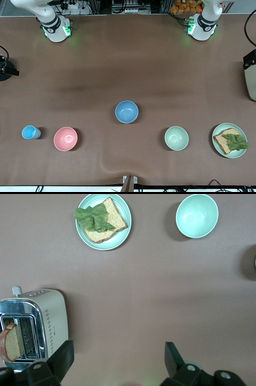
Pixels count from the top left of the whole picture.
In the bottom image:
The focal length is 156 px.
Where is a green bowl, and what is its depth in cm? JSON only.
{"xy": [196, 214], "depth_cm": 53.5}
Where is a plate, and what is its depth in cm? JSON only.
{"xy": [120, 236], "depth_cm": 56.6}
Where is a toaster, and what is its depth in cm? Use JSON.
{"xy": [34, 328], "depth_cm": 48.8}
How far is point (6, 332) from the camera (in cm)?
46.9
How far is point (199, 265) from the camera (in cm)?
58.0
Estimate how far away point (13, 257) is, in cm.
60.8
